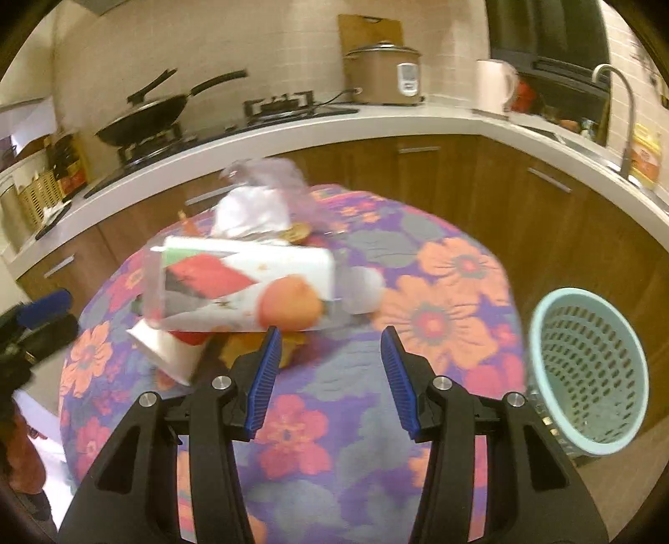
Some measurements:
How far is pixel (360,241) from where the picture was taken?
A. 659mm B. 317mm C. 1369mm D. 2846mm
B
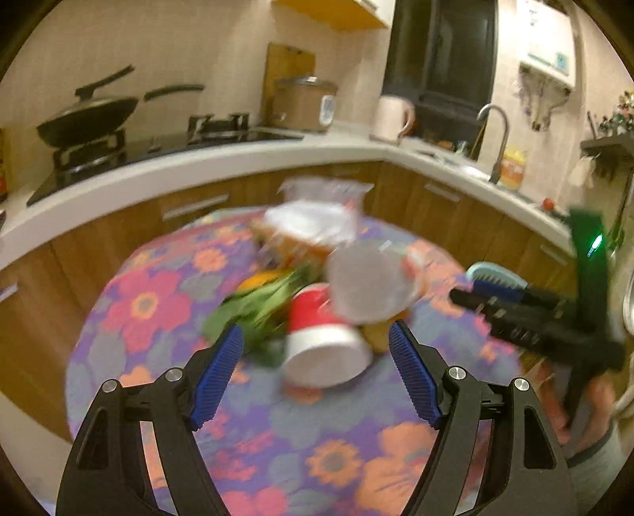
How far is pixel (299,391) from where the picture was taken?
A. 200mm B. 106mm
A
